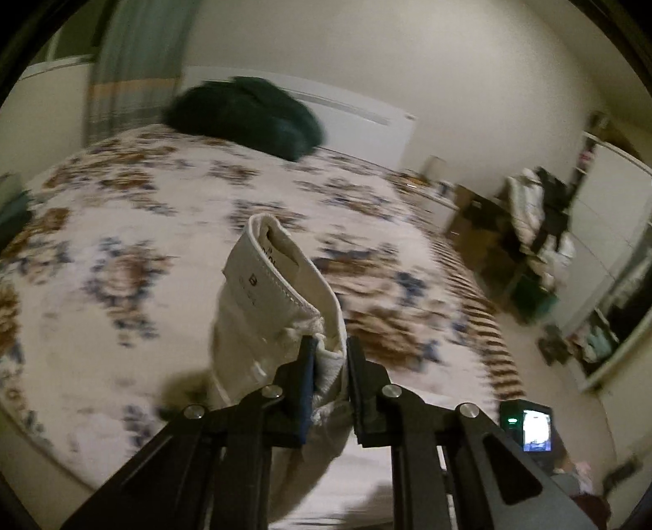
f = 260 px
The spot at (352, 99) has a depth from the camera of 147.4 cm.
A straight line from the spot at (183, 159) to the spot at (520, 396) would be 125.0 cm long.
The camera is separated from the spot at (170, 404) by 24.6 cm.
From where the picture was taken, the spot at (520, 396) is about 39.7 cm away.
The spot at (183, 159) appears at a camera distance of 77.0 cm.
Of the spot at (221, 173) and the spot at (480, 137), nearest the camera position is the spot at (221, 173).
